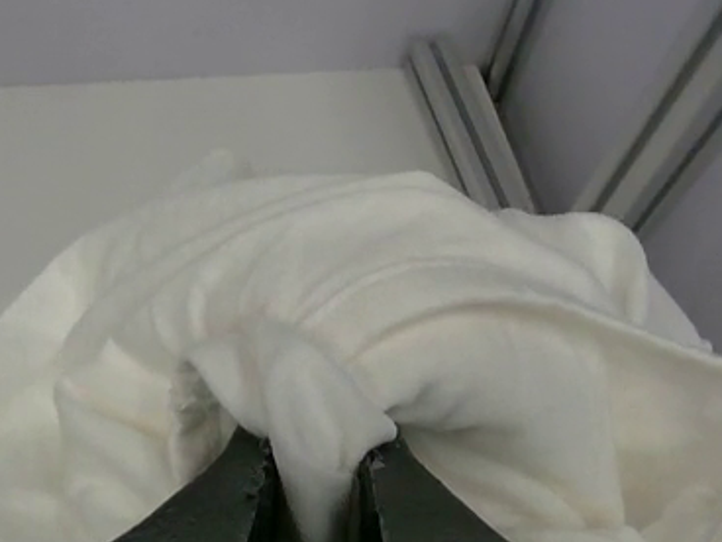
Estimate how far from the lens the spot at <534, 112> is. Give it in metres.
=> 0.750
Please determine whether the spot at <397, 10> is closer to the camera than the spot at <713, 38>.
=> nope
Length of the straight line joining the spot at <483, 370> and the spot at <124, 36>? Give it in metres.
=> 0.630
